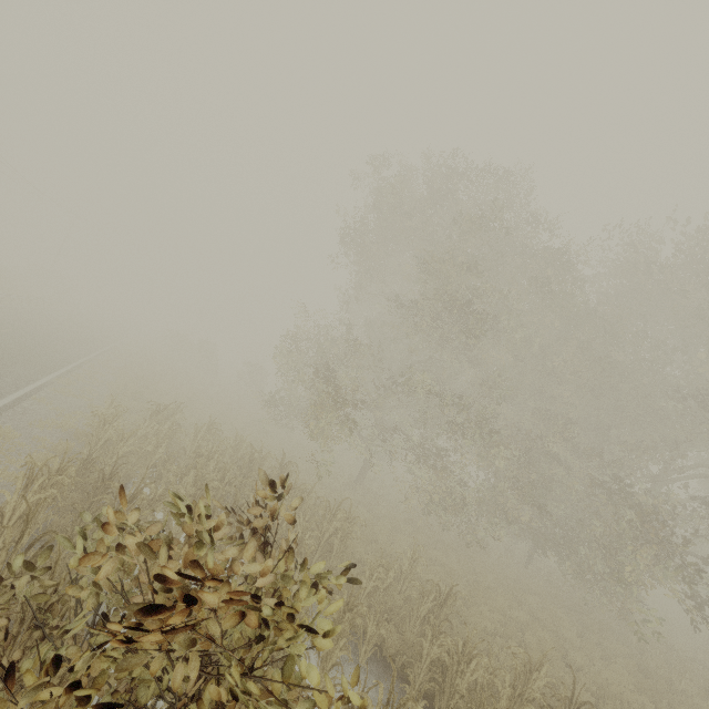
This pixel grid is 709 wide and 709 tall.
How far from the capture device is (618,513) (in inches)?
518

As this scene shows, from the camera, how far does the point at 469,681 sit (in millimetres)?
6211

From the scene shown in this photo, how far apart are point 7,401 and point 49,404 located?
158 cm

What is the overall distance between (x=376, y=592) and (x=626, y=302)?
58.6ft

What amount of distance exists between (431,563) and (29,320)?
2910 centimetres

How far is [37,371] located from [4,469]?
894 cm

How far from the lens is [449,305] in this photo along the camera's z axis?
43.1 feet

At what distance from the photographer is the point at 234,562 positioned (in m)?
2.65

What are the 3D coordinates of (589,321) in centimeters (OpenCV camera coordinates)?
(1020, -142, 1537)

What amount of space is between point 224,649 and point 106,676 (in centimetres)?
84

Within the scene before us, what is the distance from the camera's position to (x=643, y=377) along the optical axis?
15.5m

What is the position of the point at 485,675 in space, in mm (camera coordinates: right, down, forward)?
(2306, 5633, 6227)

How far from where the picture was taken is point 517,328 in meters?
13.7

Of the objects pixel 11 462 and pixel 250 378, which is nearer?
pixel 11 462

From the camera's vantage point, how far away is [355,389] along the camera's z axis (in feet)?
45.5

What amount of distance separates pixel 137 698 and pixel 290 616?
60.4 inches

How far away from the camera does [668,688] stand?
1070cm

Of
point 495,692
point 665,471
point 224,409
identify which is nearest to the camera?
point 495,692

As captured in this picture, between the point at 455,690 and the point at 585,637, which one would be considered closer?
the point at 455,690

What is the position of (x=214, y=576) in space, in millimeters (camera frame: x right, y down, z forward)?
(-923, 1464, 2336)

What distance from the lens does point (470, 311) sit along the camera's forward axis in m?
12.4

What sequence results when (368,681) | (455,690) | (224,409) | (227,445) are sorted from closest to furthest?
(455,690) < (368,681) < (227,445) < (224,409)

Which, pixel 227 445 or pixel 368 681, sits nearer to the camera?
pixel 368 681
